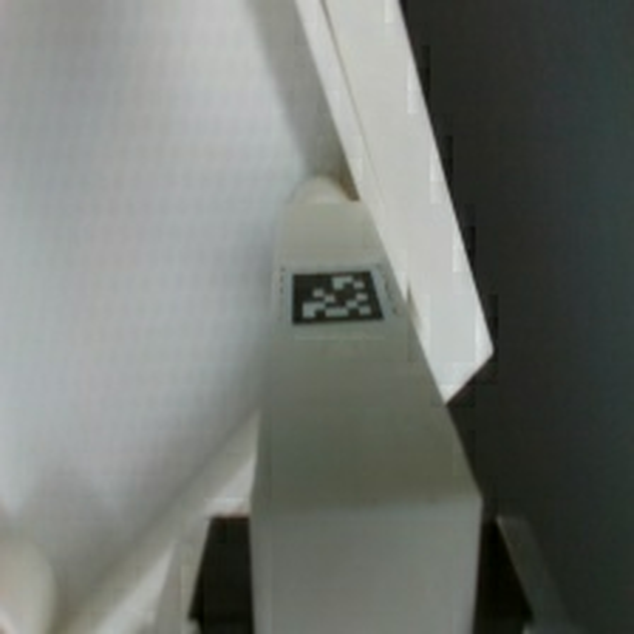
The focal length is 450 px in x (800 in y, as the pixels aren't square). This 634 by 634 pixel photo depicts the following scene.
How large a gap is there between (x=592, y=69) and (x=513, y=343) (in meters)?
0.069

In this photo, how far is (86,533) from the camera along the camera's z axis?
0.660ft

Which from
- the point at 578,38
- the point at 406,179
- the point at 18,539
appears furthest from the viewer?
the point at 18,539

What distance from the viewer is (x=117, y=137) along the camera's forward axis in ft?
0.565

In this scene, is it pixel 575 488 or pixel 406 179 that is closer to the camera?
pixel 406 179

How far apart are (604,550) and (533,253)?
0.321 ft

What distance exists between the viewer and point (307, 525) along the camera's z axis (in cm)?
6.1

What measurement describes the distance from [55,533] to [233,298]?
0.102 metres

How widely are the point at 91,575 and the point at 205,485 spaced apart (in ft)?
0.226

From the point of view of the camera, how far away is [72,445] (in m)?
0.194

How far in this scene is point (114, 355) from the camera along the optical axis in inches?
7.39

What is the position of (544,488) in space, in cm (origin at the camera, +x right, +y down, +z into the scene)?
(10.5, 4.7, 21.1)

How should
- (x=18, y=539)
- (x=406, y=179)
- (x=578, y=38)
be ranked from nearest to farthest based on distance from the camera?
(x=406, y=179) < (x=578, y=38) < (x=18, y=539)

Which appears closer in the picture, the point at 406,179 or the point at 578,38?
the point at 406,179

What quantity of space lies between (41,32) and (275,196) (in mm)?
91

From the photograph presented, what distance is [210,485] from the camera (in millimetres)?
173

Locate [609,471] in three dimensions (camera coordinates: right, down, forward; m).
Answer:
(0.136, 0.042, 0.212)

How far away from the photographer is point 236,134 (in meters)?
0.174

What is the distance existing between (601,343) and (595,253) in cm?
2.4

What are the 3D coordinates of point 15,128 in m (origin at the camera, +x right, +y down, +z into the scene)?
(-0.116, -0.039, 0.169)

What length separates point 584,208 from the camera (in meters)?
0.188

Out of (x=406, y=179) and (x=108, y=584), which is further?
(x=108, y=584)

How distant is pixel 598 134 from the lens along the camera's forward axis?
0.183 metres
